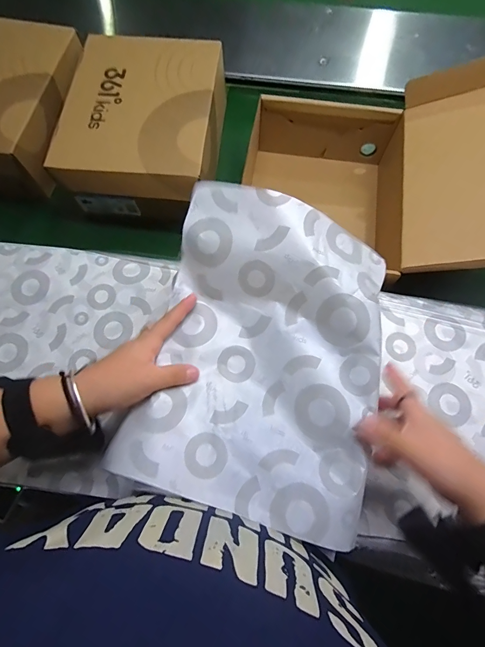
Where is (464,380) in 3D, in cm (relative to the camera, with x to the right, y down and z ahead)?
(25.6, 6.6, 40.4)

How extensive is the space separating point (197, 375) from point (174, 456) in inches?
2.87

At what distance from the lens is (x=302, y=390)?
0.321m

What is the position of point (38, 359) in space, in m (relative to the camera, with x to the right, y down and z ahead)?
(-0.237, 0.042, 0.407)

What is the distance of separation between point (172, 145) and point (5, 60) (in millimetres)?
332

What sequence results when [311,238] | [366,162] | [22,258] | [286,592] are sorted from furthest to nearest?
[366,162], [22,258], [311,238], [286,592]

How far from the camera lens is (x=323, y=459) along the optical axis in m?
0.304

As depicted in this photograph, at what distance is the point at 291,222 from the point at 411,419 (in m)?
0.205

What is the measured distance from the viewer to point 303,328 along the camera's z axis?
332 millimetres

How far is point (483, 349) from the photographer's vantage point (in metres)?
0.415

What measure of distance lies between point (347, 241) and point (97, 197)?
42.8 cm

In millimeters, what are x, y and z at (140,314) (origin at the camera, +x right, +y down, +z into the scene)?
(-127, -11, 436)

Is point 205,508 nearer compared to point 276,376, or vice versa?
point 205,508

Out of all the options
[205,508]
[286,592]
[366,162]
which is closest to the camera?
[286,592]

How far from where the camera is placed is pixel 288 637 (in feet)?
0.609

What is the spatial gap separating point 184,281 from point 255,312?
0.080 meters

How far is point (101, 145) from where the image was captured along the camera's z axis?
52.9cm

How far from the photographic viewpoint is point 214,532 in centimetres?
23.6

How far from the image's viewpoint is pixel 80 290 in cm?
44.3

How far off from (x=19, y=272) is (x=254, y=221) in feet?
1.064

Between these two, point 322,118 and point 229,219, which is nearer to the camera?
point 229,219

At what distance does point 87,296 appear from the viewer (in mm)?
439

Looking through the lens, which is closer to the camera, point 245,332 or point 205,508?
point 205,508
